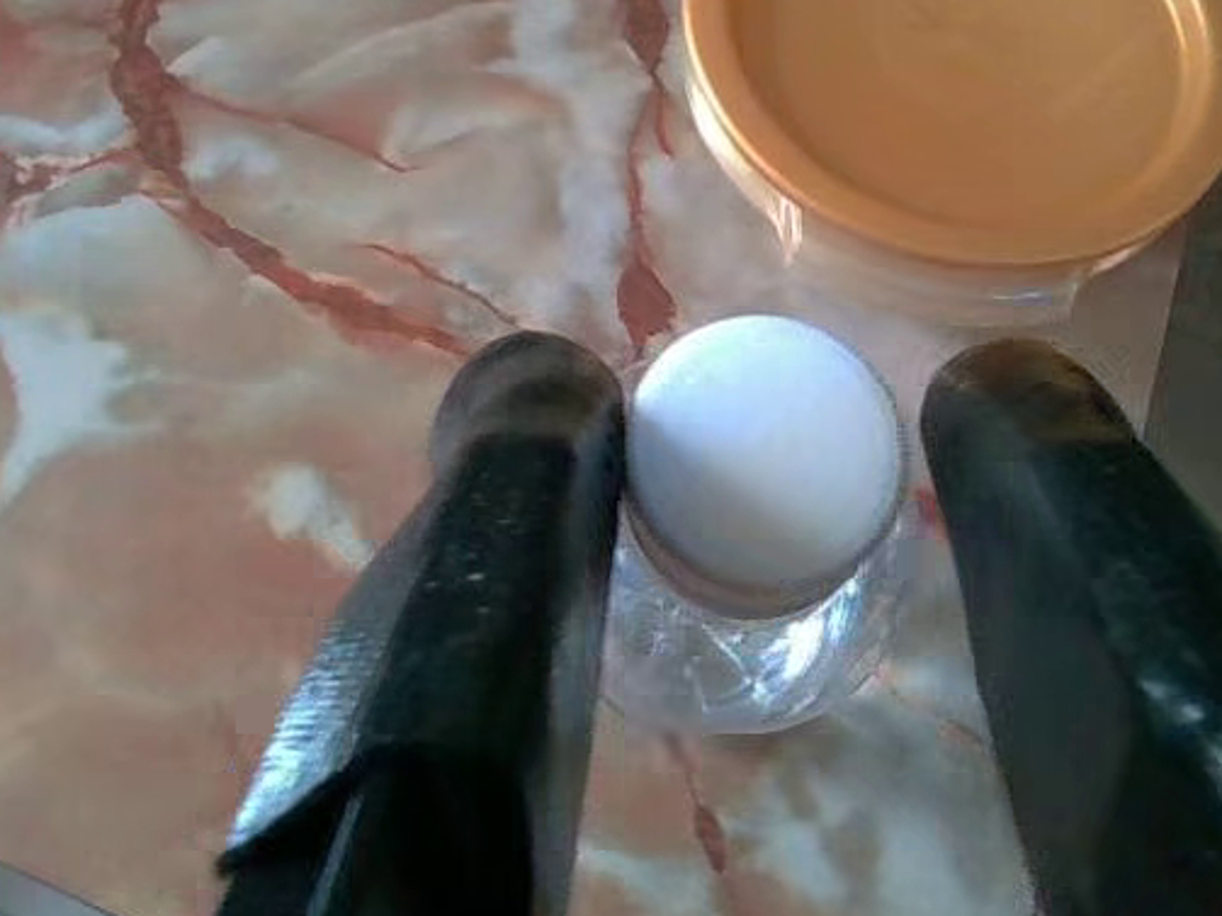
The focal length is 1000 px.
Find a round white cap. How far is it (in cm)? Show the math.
Location: (764, 431)
Edge pixels: (757, 316), (774, 595)
Span in pixels = √((774 - 757)² + (595 - 316)²) = 280 px
Physical span ≈ 2.7 cm
Distance from the camera = focal length × physical span / span in pixels = 1000 × 2.7 / 280 = 9.6 cm
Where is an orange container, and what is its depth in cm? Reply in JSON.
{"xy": [970, 52], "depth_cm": 22.7}
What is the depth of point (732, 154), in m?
0.208
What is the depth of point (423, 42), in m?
0.279
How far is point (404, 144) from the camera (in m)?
0.265
